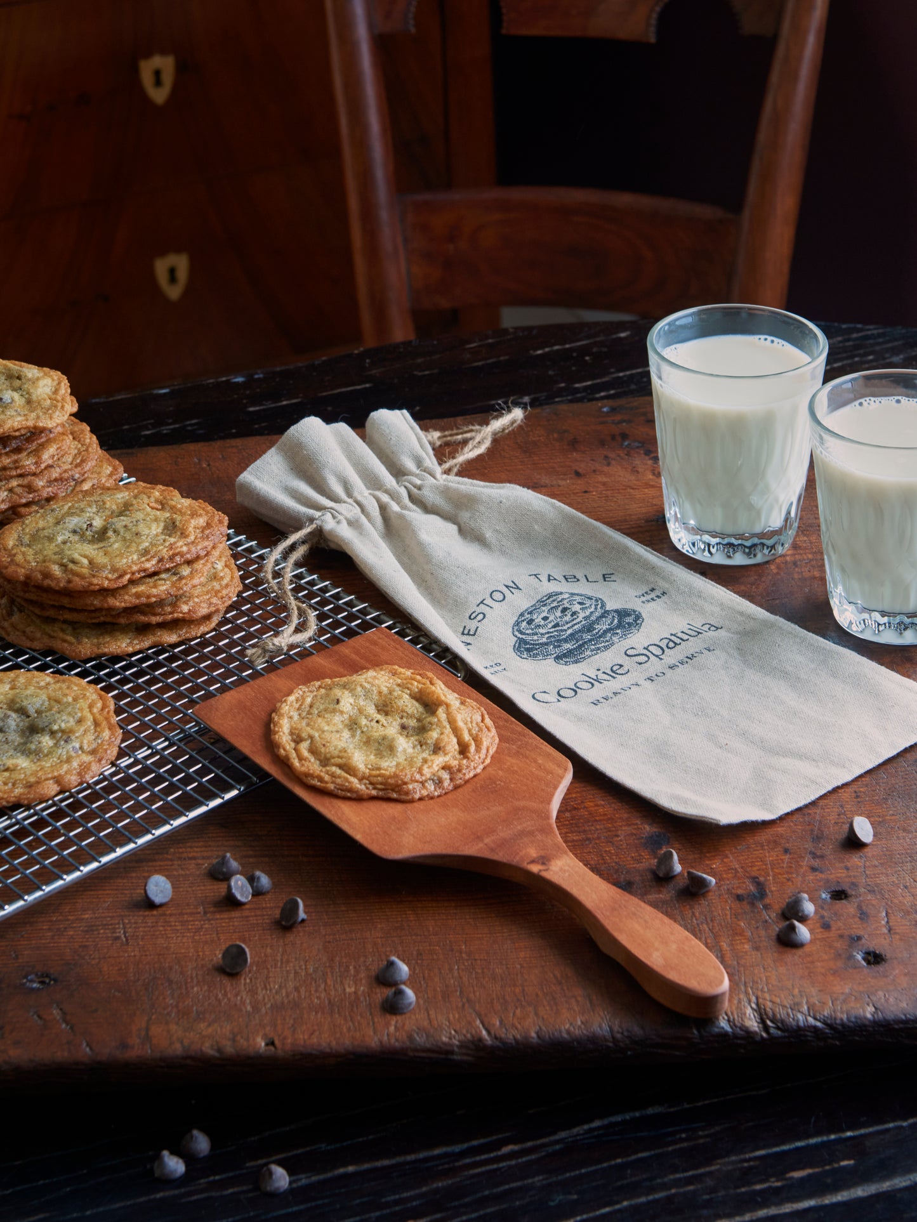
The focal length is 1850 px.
The distance from the camera to the drinking glass at [733, 426] exceeds that to the wooden cookie spatula at [484, 823] by 15.3 cm.
From the spot at pixel [450, 526] to the spatula handle at [626, 930] it is 32.2 cm.
By my estimate, the spatula handle is 70.0 cm from the camera.
Of the spot at pixel [76, 874] and the spot at pixel [450, 526], the lower depth value goes to the spot at pixel [76, 874].
The distance of the drinking glass at [733, 426] from the cookie on spatula at [383, 735] is about 24.7 cm.
Between the wooden cookie spatula at [484, 823] and the spot at pixel [543, 604], the distance is 18.3 cm.
